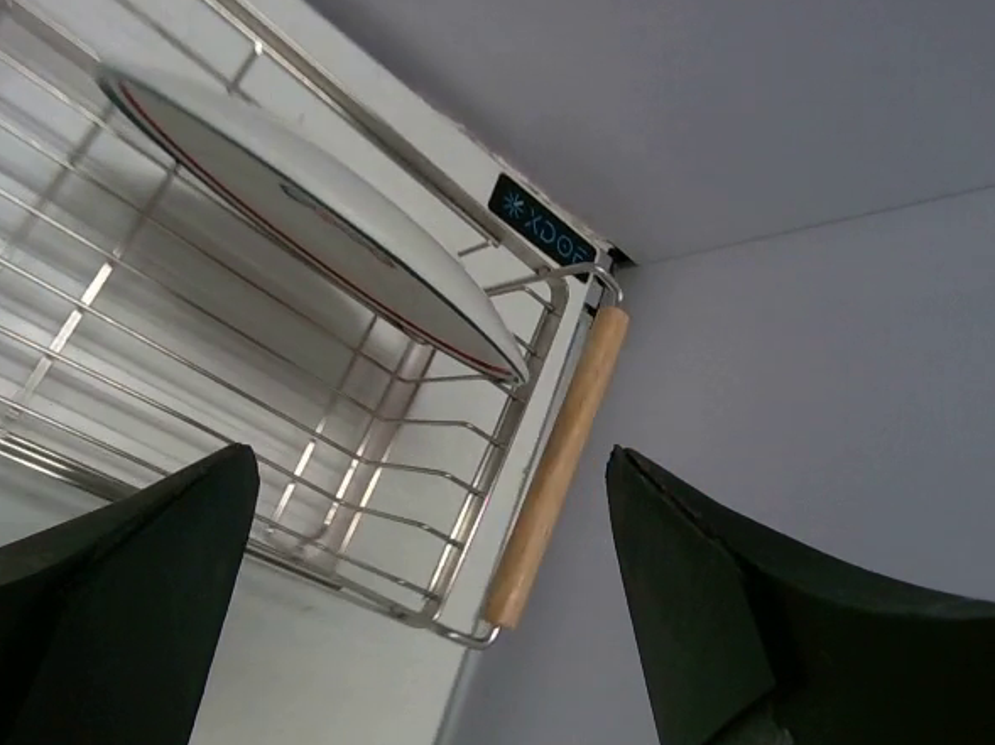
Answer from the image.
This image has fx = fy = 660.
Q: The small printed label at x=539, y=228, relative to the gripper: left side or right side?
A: Right.
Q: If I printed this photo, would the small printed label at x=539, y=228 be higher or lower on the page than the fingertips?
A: Higher.
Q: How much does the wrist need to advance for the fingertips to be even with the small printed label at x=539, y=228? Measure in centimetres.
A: Around 33.3 cm.
